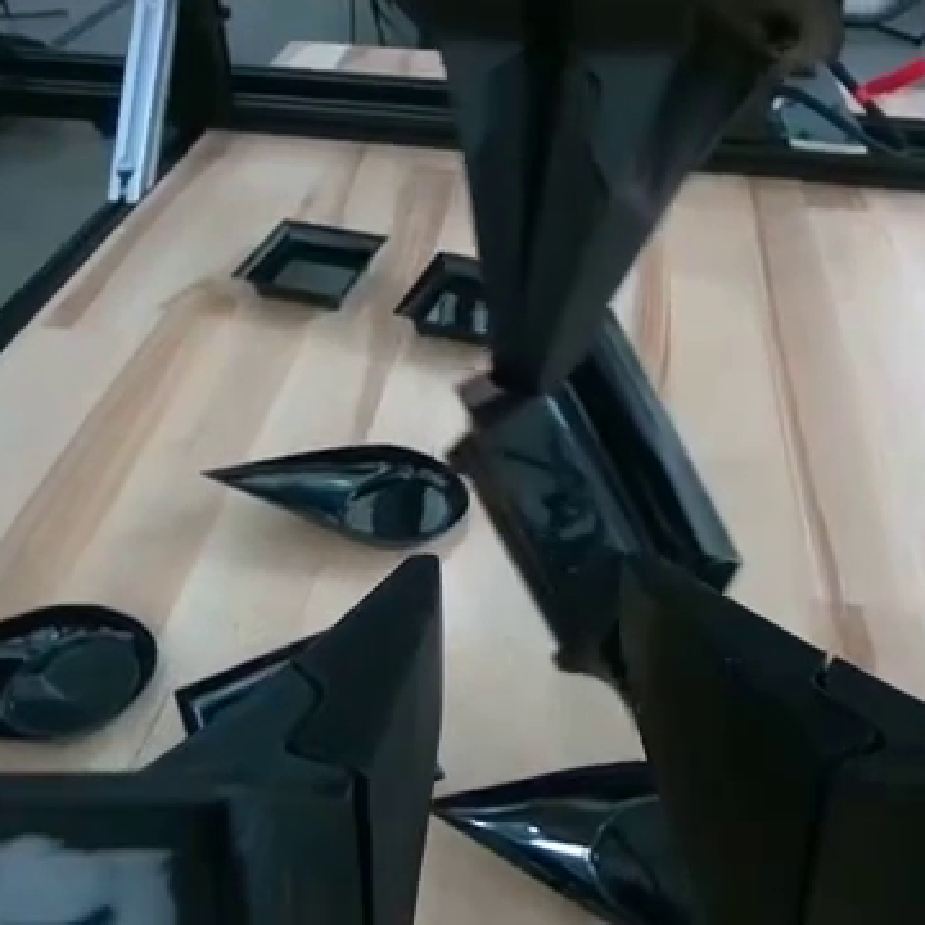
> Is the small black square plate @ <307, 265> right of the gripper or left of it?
To grasp the small black square plate @ <307, 265>, the jaws have to slide left.
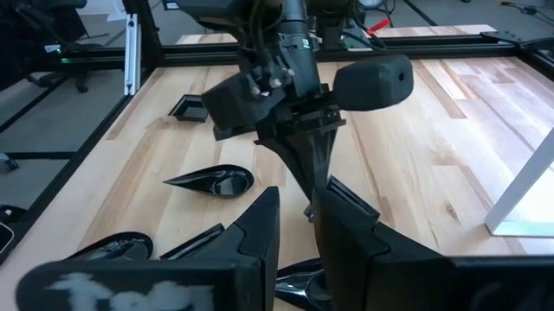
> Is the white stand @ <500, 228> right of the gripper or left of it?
To grasp the white stand @ <500, 228>, the jaws have to slide right.
